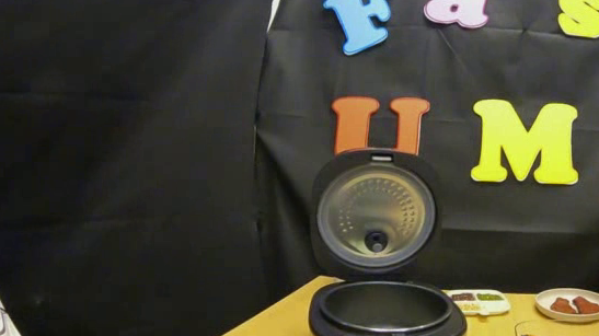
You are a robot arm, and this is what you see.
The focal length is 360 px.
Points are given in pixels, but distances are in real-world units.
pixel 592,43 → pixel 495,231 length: 761 millimetres
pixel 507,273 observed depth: 830 millimetres
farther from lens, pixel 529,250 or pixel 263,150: pixel 263,150
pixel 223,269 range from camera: 1032 millimetres
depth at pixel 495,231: 857 millimetres
